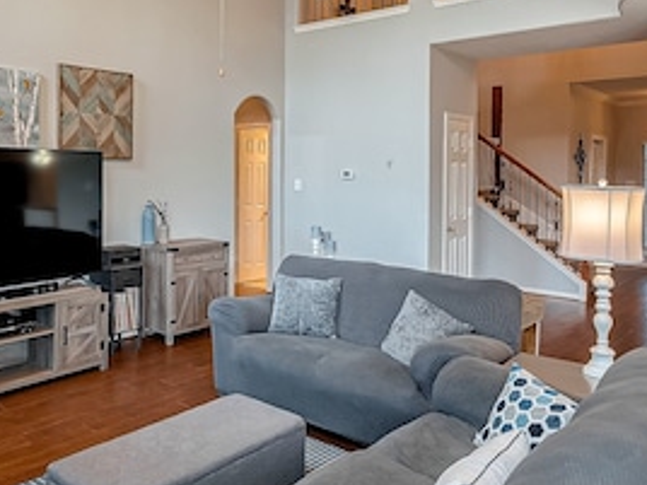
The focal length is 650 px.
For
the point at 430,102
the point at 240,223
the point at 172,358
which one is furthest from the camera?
the point at 240,223

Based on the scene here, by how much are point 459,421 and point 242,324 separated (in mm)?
1471

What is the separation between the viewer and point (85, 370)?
4.41 meters

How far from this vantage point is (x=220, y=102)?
6.09 m

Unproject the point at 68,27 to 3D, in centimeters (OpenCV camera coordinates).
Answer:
(-195, -165, 455)

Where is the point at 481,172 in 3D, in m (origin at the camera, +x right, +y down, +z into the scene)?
(1.97, -0.97, 9.15)

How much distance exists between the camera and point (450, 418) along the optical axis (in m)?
2.91

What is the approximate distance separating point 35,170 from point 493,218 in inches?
227

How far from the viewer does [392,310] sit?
387cm

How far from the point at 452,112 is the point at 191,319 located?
10.7 feet

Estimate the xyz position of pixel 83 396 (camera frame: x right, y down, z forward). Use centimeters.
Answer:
(-152, 97, 396)

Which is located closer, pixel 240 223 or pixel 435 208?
pixel 435 208

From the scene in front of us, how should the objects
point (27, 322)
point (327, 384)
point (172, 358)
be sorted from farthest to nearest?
point (172, 358), point (27, 322), point (327, 384)

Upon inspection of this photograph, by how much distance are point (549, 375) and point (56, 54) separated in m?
3.77

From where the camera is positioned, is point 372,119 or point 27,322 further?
point 372,119

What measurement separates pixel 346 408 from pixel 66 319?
198cm

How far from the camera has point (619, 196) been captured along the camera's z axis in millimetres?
3516

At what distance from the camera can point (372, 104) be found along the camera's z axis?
6.50 meters

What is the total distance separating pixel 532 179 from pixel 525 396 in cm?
699

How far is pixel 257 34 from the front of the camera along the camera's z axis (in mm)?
6501

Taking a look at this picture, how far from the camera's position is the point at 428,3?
611 cm

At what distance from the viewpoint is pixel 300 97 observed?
6914 mm

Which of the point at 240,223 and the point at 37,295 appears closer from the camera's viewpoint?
the point at 37,295
